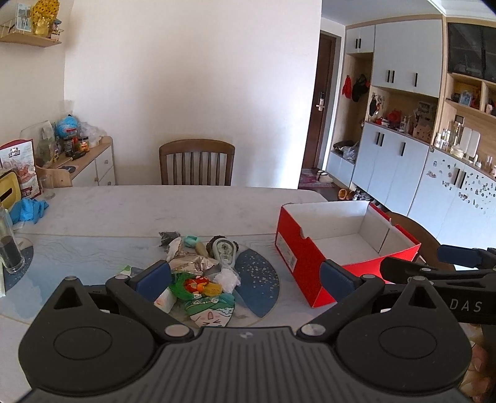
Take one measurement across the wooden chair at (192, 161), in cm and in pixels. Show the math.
Actual size ≈ 43.1 cm
Edges: (159, 161), (233, 162)
Size in pixels = sqrt((233 - 159)^2 + (162 - 161)^2) = 74 px
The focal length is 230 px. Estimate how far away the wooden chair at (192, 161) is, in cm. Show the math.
Depth = focal length * actual size / size in pixels = 230 * 43.1 / 74 = 134.0 cm
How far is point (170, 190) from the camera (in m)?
0.731
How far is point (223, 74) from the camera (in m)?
1.182
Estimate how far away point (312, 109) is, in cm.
293.0
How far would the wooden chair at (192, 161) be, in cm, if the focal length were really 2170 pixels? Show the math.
Depth = focal length * actual size / size in pixels = 2170 * 43.1 / 74 = 1263.9 cm
